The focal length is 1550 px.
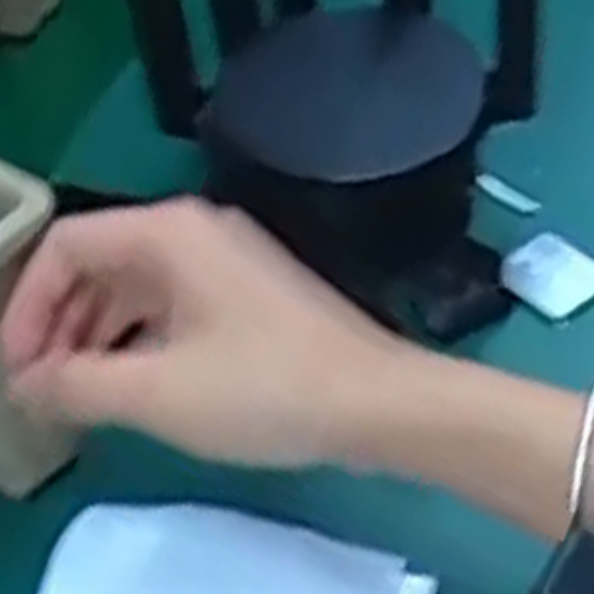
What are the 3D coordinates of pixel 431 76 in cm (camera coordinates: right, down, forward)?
(5.1, -8.2, 59.0)

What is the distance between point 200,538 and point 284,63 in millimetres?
217

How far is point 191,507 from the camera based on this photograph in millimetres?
492

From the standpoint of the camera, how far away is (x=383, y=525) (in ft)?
1.576

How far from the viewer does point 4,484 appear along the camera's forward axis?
518 mm

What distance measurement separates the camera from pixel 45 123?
766 mm

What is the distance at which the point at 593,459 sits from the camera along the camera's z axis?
43.4 centimetres

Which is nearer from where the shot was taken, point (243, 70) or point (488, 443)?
point (488, 443)

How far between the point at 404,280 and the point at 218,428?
0.498 ft

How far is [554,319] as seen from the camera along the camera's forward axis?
56.2cm

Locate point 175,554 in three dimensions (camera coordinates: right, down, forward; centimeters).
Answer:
(-3.7, 7.9, 47.6)

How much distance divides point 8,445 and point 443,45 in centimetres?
22.7

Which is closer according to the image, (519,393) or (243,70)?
(519,393)

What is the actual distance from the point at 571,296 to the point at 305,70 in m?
0.139

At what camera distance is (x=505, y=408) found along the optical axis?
436 millimetres

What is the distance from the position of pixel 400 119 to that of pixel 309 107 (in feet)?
0.130

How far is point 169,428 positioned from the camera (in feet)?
1.456

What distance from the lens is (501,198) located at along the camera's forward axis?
0.607 meters

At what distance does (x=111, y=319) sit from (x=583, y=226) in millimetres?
195

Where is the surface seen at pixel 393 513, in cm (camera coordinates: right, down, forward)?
(3.0, 6.7, 48.0)
